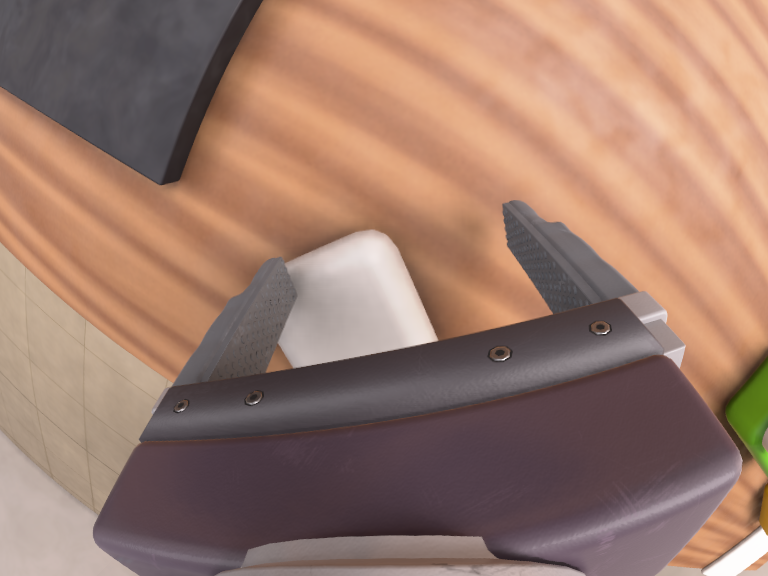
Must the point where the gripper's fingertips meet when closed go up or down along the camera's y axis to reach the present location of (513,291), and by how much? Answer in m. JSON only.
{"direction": "down", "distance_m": 0.020}

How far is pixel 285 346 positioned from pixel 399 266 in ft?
0.265

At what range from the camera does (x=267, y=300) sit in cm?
15.8

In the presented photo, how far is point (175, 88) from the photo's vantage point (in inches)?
6.71

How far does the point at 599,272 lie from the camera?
9.8 centimetres

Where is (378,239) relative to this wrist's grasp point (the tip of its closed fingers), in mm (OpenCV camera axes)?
(-8, -6, 7)

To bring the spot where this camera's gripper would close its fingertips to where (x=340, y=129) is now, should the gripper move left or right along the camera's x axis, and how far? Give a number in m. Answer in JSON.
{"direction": "left", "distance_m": 0.029}

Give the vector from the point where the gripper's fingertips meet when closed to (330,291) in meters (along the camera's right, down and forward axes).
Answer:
(-0.033, 0.020, 0.010)

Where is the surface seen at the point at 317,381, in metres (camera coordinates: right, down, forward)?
(-0.013, 0.019, 0.074)

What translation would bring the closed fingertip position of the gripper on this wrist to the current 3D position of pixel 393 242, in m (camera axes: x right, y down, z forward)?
(0.000, -0.008, 0.032)

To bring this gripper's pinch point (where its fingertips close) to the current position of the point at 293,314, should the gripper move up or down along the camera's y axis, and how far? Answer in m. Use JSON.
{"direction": "down", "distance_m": 0.033}

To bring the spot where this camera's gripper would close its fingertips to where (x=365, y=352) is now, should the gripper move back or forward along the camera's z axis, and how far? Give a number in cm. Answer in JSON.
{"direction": "forward", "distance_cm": 2.2}

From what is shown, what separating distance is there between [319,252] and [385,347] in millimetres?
62

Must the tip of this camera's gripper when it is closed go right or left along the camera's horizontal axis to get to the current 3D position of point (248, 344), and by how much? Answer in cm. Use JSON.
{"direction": "left", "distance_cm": 5.6}

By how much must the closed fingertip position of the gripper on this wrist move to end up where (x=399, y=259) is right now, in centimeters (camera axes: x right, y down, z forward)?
(0.3, 0.3, 1.4)

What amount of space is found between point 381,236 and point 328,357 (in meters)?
0.074

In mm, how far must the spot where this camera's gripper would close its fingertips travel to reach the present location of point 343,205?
48

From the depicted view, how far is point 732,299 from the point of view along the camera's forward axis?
0.205 m

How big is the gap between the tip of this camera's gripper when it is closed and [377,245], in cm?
1.0

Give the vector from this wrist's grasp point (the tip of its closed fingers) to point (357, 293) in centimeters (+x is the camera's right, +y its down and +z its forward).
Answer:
(-1.9, 2.1, 0.9)
